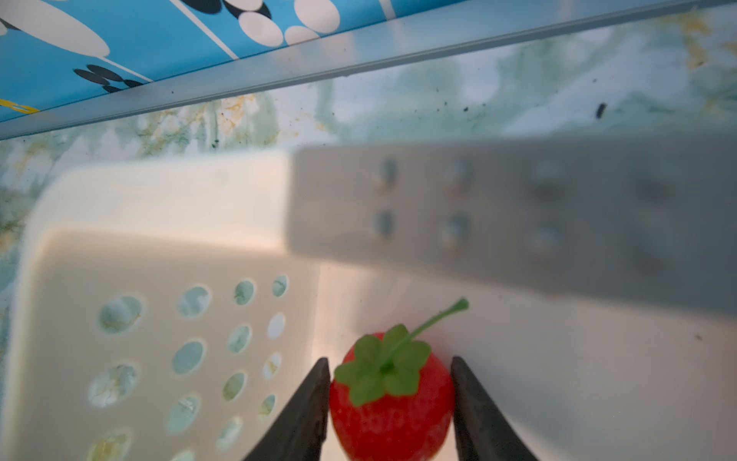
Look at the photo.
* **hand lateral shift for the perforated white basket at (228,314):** left: 5 cm
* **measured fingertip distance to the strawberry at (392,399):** 2 cm
